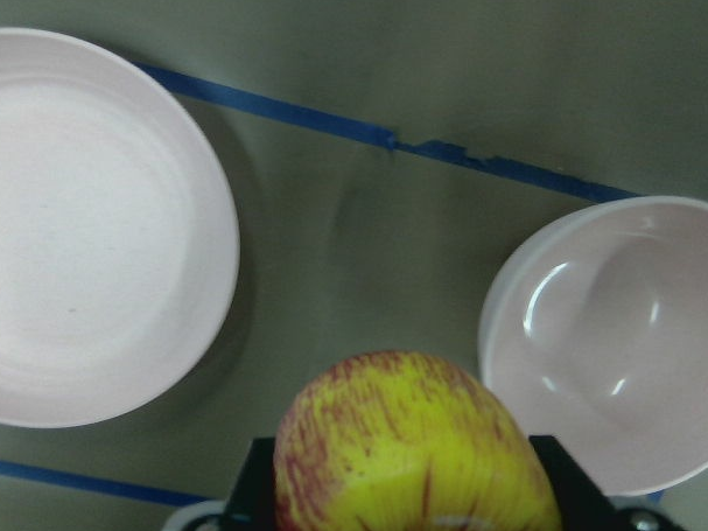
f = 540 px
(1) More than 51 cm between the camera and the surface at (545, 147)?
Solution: no
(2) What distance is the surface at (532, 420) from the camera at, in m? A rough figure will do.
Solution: 0.30 m
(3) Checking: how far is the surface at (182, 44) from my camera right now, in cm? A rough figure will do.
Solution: 26 cm
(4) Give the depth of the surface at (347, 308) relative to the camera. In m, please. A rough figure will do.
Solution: 0.29 m
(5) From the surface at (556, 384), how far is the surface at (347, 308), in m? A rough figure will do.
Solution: 0.13 m
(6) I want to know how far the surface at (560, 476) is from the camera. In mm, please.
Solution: 128 mm
